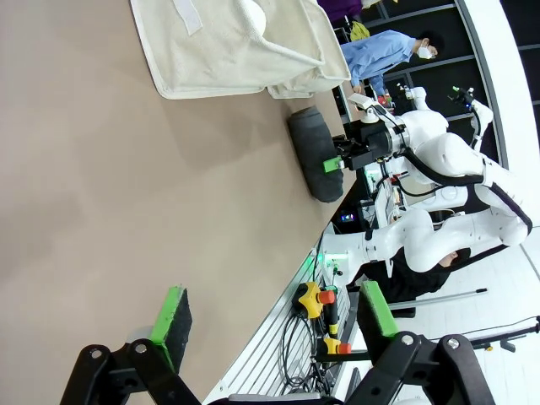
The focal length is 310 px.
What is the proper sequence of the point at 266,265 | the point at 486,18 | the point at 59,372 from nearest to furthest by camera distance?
the point at 59,372 → the point at 266,265 → the point at 486,18

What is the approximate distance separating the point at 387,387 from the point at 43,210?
0.245 m

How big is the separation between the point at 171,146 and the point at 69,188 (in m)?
0.140

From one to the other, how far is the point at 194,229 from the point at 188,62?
189mm

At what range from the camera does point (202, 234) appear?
1.155ft

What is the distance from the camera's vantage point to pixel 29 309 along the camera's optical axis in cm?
16.5

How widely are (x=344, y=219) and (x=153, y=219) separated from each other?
8.592 feet

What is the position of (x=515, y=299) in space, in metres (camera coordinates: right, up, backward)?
(2.490, -0.929, -2.267)

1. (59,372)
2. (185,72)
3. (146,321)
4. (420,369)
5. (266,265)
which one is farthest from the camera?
(266,265)

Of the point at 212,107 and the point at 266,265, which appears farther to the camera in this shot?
the point at 266,265

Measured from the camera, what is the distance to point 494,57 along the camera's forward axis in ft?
9.490

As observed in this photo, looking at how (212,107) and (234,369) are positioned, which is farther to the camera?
(234,369)

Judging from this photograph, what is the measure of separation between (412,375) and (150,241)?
0.259 m

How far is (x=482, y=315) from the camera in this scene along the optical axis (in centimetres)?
234.1

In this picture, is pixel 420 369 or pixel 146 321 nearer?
pixel 420 369

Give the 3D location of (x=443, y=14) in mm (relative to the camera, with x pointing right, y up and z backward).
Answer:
(2469, 2732, -3223)

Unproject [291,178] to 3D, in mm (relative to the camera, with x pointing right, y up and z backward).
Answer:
(44, 57, -603)

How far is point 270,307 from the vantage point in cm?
44.9

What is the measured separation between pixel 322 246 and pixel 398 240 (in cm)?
27.0

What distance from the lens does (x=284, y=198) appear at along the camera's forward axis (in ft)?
1.826

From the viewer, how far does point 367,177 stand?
2.059 m

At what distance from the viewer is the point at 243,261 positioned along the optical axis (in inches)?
16.23

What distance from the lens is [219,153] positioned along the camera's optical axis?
411mm
